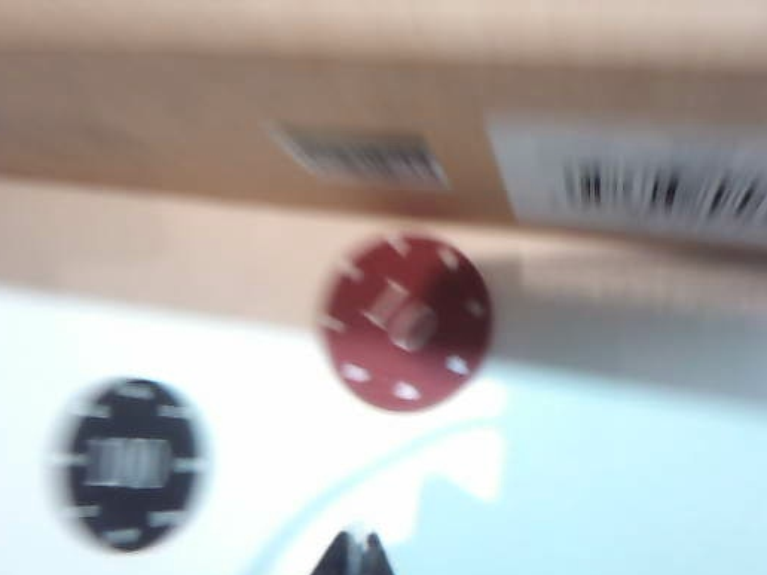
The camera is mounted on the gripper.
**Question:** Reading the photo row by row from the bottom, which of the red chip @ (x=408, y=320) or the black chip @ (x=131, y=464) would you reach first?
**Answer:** The black chip

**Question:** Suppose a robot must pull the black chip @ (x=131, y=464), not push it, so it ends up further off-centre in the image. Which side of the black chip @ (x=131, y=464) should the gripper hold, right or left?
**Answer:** Left

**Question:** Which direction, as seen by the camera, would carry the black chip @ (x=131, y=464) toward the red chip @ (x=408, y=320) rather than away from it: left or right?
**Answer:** Right

